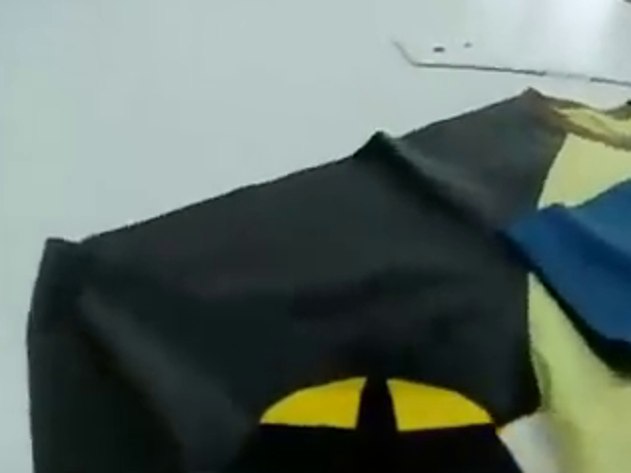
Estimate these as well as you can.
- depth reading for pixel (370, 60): 12 inches
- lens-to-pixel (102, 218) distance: 7 inches
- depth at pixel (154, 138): 9 inches
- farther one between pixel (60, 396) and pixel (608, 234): pixel (608, 234)
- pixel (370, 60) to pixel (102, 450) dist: 12 inches
